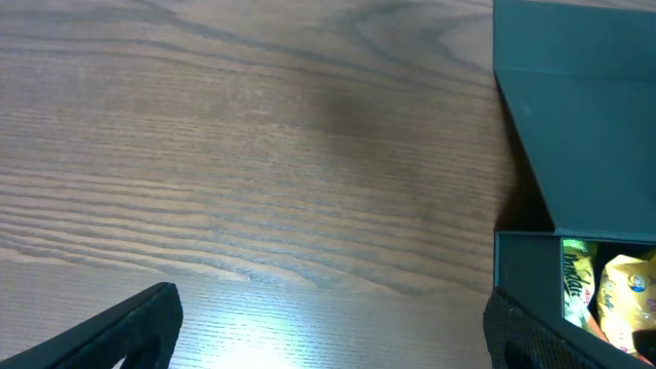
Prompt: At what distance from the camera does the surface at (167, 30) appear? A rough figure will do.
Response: 323 mm

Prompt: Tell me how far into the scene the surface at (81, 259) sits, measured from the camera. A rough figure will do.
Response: 291 mm

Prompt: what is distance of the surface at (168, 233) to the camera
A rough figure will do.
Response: 297 mm

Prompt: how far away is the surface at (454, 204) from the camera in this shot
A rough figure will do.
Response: 311 mm

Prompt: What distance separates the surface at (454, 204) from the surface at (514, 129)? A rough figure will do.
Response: 97 mm

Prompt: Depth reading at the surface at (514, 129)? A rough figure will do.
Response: 323 mm

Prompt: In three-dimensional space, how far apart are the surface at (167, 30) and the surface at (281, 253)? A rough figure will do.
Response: 244 mm

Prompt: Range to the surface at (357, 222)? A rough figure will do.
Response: 305 mm

